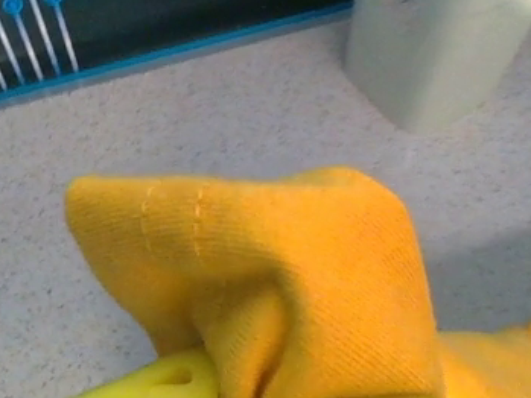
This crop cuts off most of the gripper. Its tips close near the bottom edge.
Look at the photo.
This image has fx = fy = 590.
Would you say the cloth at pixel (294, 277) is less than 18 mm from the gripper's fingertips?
No
